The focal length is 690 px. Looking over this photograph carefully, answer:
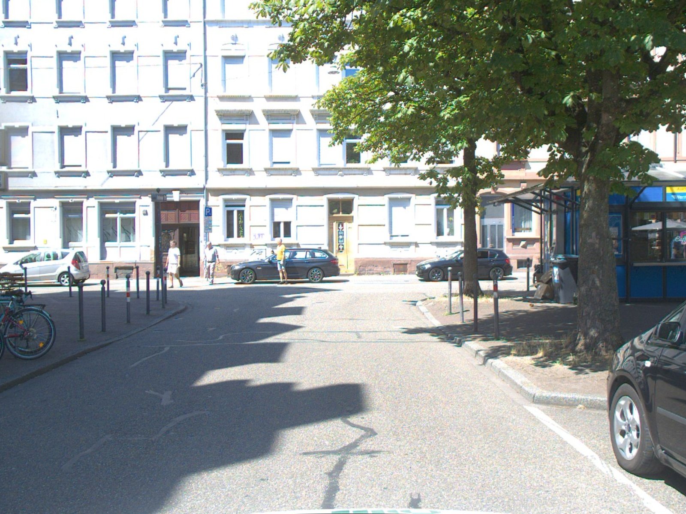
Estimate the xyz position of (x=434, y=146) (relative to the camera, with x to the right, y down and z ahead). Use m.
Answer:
(2.68, -3.06, 20.07)

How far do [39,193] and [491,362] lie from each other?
31.1 meters

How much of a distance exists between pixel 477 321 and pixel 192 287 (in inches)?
663

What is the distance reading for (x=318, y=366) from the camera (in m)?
9.25

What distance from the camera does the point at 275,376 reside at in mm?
8540

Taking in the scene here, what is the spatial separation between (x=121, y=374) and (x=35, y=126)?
29567 mm

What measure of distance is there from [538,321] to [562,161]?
475cm

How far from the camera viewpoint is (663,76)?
8.15 meters

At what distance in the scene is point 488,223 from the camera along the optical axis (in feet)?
116

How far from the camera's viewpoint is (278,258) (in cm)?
2988

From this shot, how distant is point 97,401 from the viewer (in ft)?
24.7

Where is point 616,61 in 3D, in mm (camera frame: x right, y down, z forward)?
(2684, -1831, 6757)

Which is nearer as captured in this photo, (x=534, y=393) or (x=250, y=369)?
(x=534, y=393)

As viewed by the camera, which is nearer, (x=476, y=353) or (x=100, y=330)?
(x=476, y=353)

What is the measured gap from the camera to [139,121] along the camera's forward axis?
3492 centimetres

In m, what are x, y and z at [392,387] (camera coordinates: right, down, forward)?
(0.57, 1.44, 7.99)

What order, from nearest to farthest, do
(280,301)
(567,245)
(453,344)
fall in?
(453,344) < (567,245) < (280,301)

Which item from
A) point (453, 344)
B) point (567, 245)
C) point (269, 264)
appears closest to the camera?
point (453, 344)

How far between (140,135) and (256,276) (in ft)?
33.6

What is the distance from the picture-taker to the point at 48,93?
1369 inches

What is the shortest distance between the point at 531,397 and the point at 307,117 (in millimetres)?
29046

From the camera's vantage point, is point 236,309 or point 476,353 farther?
point 236,309

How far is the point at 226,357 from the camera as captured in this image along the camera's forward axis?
10196mm
